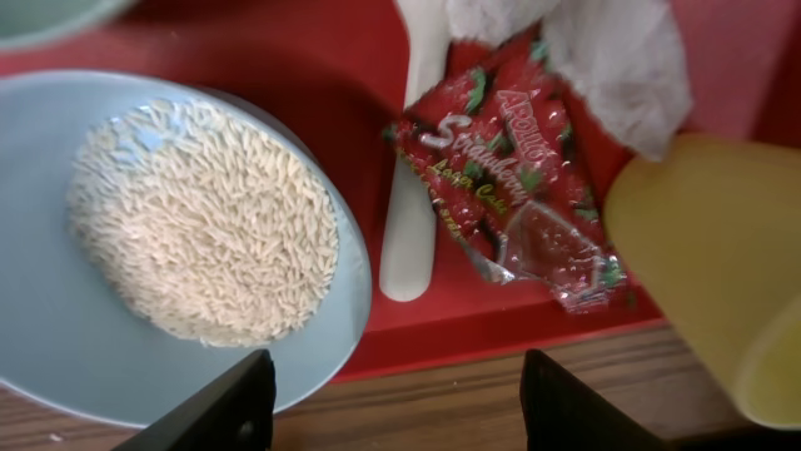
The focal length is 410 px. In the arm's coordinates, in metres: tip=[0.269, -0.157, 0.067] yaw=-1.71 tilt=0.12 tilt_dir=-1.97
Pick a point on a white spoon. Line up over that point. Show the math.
White spoon: at (413, 199)
Where the gripper would land: (377, 223)
Gap right in the image ≈ 0.014 m
Gap up in the image ≈ 0.010 m
Image right, in the arm's axes = (cos(yaw), sin(yaw)) = (cos(-1.71), sin(-1.71)) = (-0.139, -0.990)
Image up, in the arm's axes = (-sin(yaw), cos(yaw)) = (0.990, -0.139)
Move = gap right × image right + gap up × image up = 0.014 × (-0.139, -0.990) + 0.010 × (0.990, -0.139) = (0.008, -0.015) m
Target = tip + move = (0.269, -0.157) + (0.008, -0.015) = (0.277, -0.172) m
Distance to move = √(0.008² + (-0.015)²) = 0.017 m
Lined up before the move (within 0.02 m)? 0.017 < 0.02, so yes
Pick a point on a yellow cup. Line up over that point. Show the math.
Yellow cup: at (714, 262)
Where the gripper would land: (377, 223)
Gap right in the image ≈ 0.094 m
Gap up in the image ≈ 0.012 m (measured parallel to the ground, though from here the point appears below the landing spot)
Image right, in the arm's axes = (cos(yaw), sin(yaw)) = (cos(-1.71), sin(-1.71)) = (-0.139, -0.990)
Image up, in the arm's axes = (-sin(yaw), cos(yaw)) = (0.990, -0.139)
Move = gap right × image right + gap up × image up = 0.094 × (-0.139, -0.990) + 0.012 × (0.990, -0.139) = (-0.001, -0.095) m
Target = tip + move = (0.269, -0.157) + (-0.001, -0.095) = (0.268, -0.252) m
Distance to move = √((-0.001)² + (-0.095)²) = 0.095 m
Lined up before the move (within 0.02 m)? 0.095 ≥ 0.02, so no
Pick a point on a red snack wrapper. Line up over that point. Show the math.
Red snack wrapper: at (508, 188)
Where the gripper would land: (377, 223)
Gap right in the image ≈ 0.048 m
Gap up in the image ≈ 0.018 m
Image right, in the arm's axes = (cos(yaw), sin(yaw)) = (cos(-1.71), sin(-1.71)) = (-0.139, -0.990)
Image up, in the arm's axes = (-sin(yaw), cos(yaw)) = (0.990, -0.139)
Move = gap right × image right + gap up × image up = 0.048 × (-0.139, -0.990) + 0.018 × (0.990, -0.139) = (0.011, -0.050) m
Target = tip + move = (0.269, -0.157) + (0.011, -0.050) = (0.280, -0.207) m
Distance to move = √(0.011² + (-0.050)²) = 0.051 m
Lined up before the move (within 0.02 m)? 0.051 ≥ 0.02, so no
